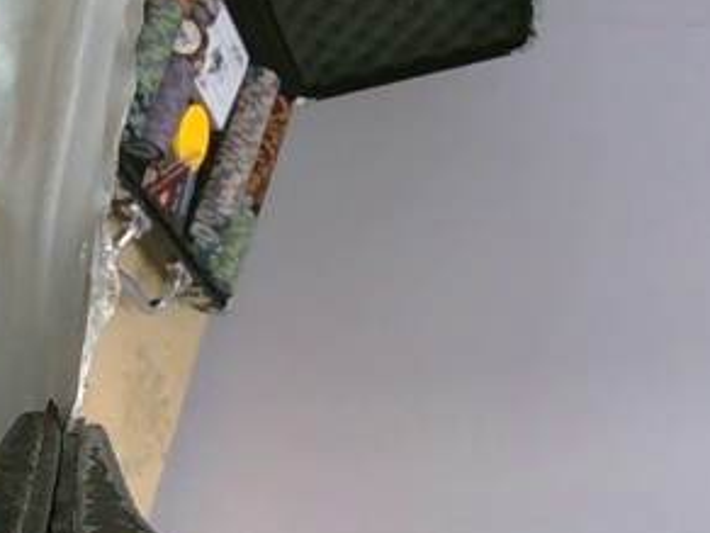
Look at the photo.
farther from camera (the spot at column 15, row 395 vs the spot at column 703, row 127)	The spot at column 703, row 127.
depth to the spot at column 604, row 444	862 mm.
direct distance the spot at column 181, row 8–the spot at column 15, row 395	589 mm.
